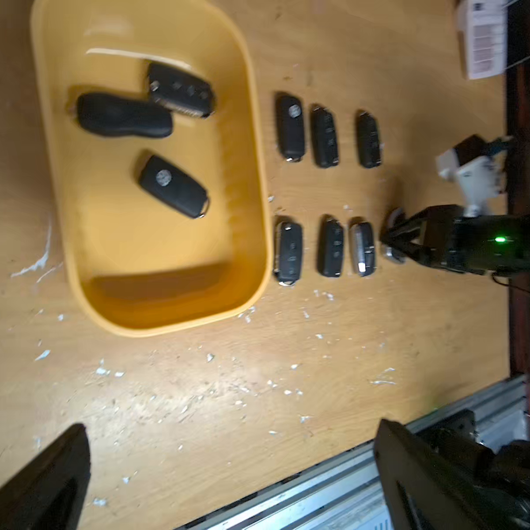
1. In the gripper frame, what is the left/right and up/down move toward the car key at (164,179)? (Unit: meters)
It's 0.060 meters left and 0.032 meters up.
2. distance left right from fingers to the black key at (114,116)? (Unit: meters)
0.098 meters left, approximately.
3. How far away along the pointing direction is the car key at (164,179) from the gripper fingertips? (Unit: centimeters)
About 22.0 centimeters.
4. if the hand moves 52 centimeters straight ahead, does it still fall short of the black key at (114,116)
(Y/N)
N.
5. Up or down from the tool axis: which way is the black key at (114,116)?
Move the gripper up.
